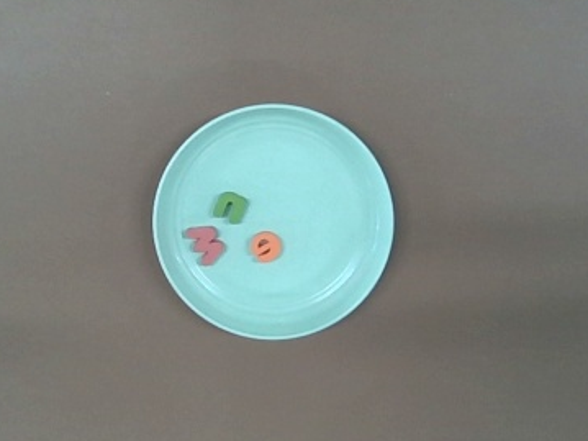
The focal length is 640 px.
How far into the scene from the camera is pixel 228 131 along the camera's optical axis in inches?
20.54

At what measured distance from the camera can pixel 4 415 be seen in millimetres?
578

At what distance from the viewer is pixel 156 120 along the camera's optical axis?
0.529 m

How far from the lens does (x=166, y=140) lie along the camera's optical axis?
0.533m

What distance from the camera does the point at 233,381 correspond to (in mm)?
576

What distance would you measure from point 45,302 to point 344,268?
0.889 feet

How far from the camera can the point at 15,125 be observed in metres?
0.527

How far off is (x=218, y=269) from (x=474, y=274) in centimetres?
22.2

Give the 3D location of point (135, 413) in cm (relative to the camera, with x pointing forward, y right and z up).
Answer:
(58.1, -15.0, -18.2)

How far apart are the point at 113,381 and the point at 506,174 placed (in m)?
0.393

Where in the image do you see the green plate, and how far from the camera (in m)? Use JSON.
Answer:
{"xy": [331, 215], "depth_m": 0.542}

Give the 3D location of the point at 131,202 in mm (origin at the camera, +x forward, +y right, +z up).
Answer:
(542, -141, 15)

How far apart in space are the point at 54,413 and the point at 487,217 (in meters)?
0.433

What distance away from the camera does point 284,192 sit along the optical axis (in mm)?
539

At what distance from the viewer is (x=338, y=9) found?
0.517 m

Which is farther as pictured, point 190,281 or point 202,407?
point 202,407

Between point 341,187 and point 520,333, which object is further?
point 520,333
